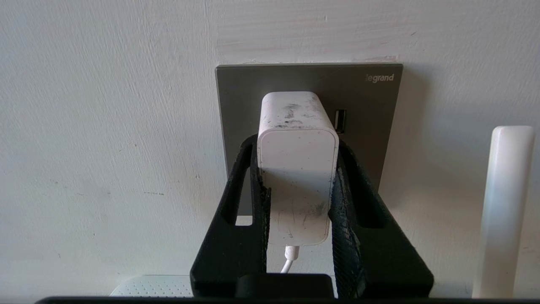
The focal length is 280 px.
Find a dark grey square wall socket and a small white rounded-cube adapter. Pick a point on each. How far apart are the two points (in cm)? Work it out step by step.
Dark grey square wall socket: pixel (363, 105), depth: about 13.7 cm
Small white rounded-cube adapter: pixel (297, 164), depth: about 10.6 cm
Offset in the image plane: about 4.6 cm
Depth offset = 13.7 - 10.6 = 3.1 cm
Distance = sqrt(offset in the image plane^2 + depth offset^2) = sqrt(4.6^2 + 3.1^2) = 5.5 cm
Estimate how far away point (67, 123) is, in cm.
15.3
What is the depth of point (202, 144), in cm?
15.6
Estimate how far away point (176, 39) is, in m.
0.133
